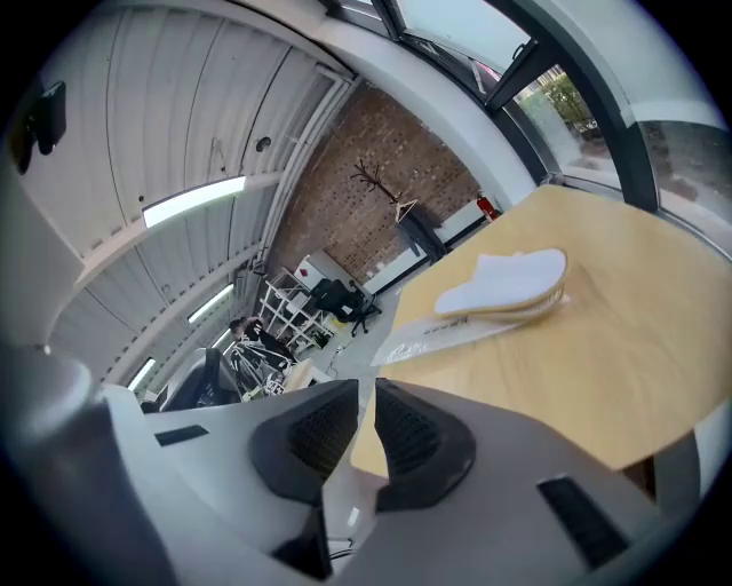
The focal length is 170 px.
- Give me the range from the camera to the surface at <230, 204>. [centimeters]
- ~210.9 centimeters
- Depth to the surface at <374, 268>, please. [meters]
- ~3.275 meters
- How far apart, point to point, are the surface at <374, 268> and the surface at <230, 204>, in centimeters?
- ~271.9 centimeters
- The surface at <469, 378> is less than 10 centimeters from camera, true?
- no
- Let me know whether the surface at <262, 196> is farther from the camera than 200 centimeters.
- yes
